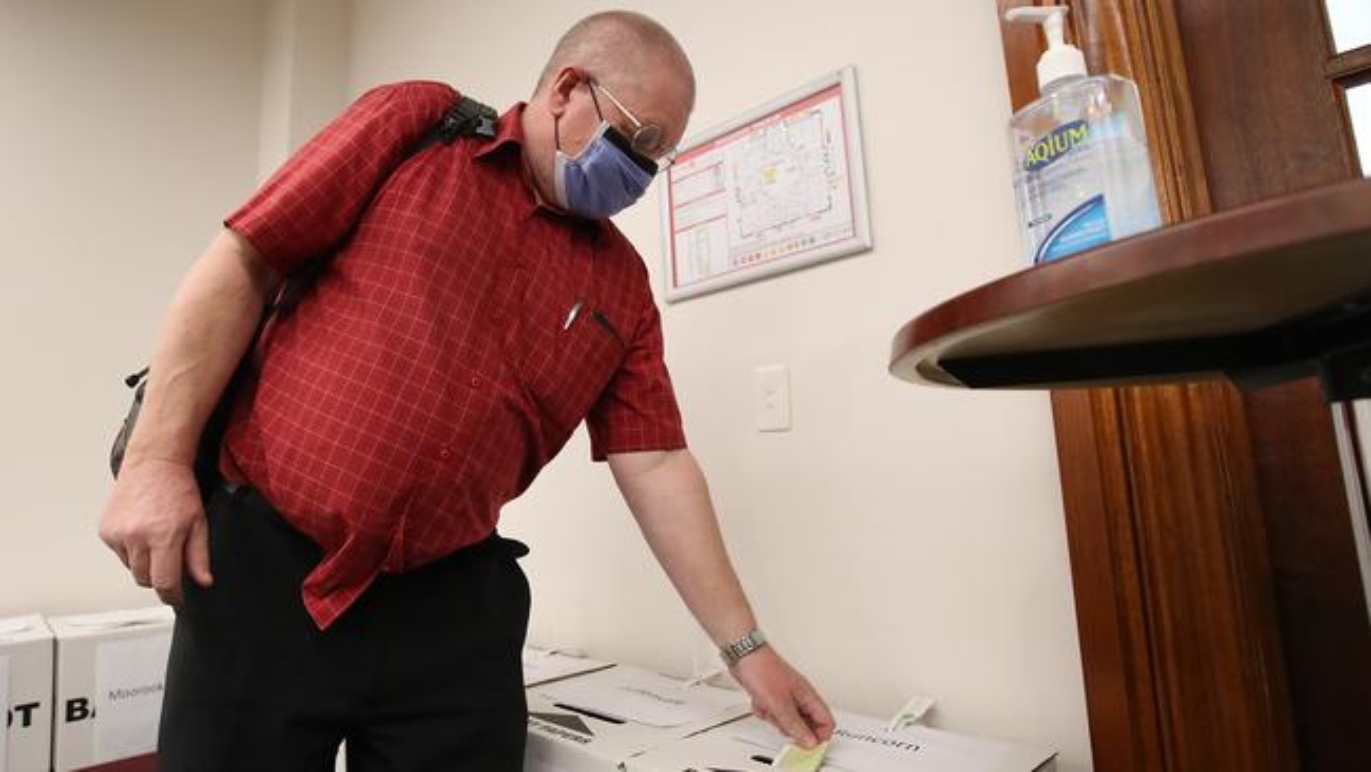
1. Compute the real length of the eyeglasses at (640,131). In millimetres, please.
That's around 148 mm.
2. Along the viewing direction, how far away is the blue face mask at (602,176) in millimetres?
Maybe 1058 mm.
